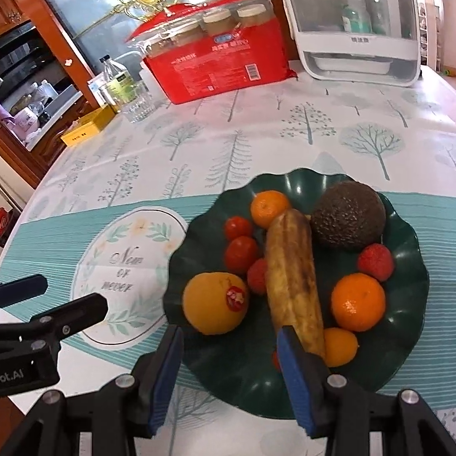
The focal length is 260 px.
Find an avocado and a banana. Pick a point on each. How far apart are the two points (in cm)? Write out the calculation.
Avocado: at (349, 215), depth ≈ 19.2 cm
Banana: at (290, 270), depth ≈ 16.9 cm
Offset in the image plane ≈ 7.2 cm
Depth offset = 19.2 − 16.9 = 2.3 cm
Total distance = √(offset in the image plane² + depth offset²) = √(7.2² + 2.3²) = 7.6 cm
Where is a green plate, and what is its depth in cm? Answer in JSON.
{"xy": [232, 365], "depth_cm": 20.0}
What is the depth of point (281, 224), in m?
0.194
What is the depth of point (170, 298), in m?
0.239
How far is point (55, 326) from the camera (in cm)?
10.8
